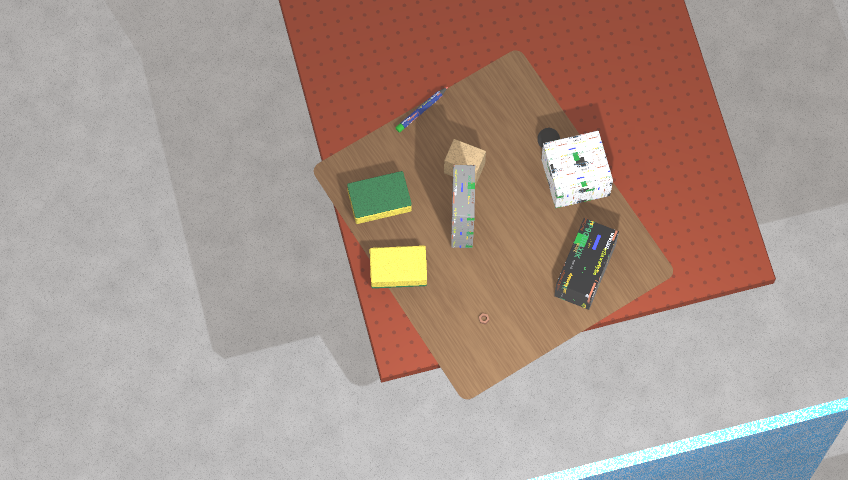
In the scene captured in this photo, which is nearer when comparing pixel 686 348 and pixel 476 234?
pixel 476 234

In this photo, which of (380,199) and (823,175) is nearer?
(380,199)

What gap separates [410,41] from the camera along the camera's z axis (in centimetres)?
435.5

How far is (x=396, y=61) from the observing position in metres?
4.34

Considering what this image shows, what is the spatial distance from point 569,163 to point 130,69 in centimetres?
130.6

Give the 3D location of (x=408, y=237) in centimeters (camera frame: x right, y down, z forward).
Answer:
(-2.7, -0.4, 423.0)

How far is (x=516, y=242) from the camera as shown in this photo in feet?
13.87

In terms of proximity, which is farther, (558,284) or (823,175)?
(823,175)

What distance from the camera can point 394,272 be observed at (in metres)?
4.17

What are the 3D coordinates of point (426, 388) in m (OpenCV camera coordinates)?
(0.005, 0.300, 4.907)

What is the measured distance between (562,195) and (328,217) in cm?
94.4

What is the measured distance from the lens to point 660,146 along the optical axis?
14.070 feet

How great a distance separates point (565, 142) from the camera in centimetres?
420.9

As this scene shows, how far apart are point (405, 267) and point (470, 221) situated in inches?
6.14

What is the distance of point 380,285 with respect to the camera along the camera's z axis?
418.4 centimetres

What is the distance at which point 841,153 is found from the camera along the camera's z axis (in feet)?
16.66

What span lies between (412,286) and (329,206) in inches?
34.31
